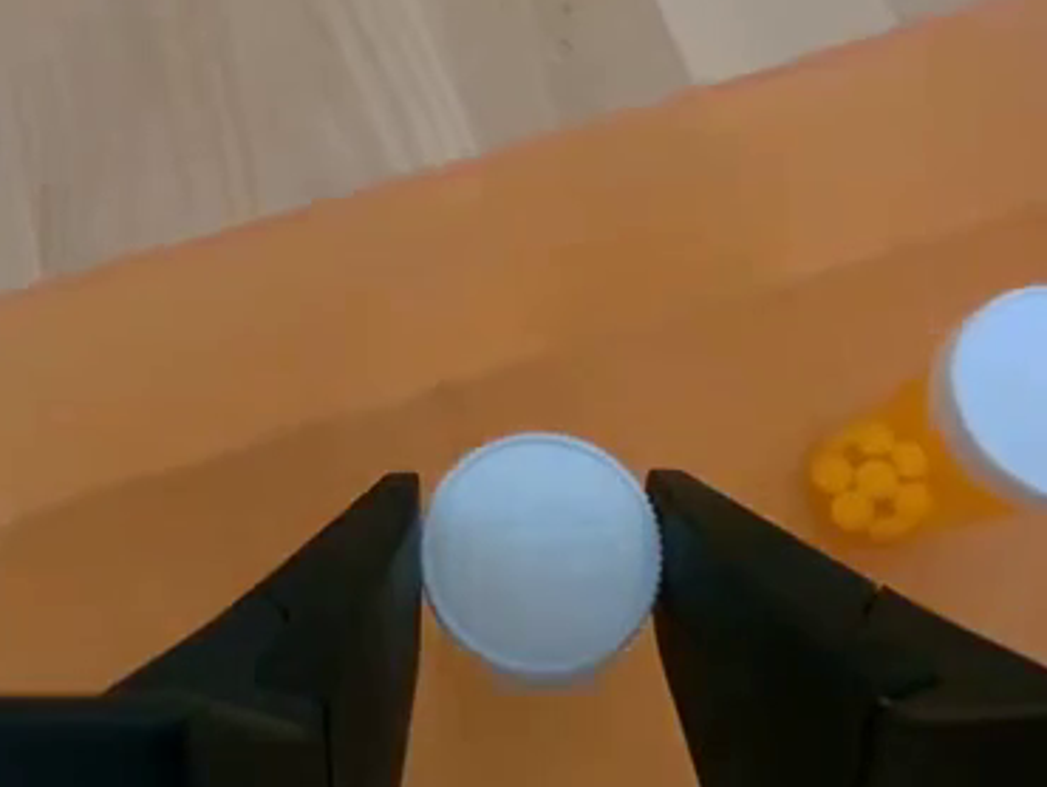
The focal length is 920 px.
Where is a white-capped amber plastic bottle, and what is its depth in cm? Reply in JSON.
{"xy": [1042, 417], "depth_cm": 10.3}
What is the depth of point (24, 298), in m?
0.185
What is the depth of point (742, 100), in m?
0.188
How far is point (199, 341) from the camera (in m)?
0.180
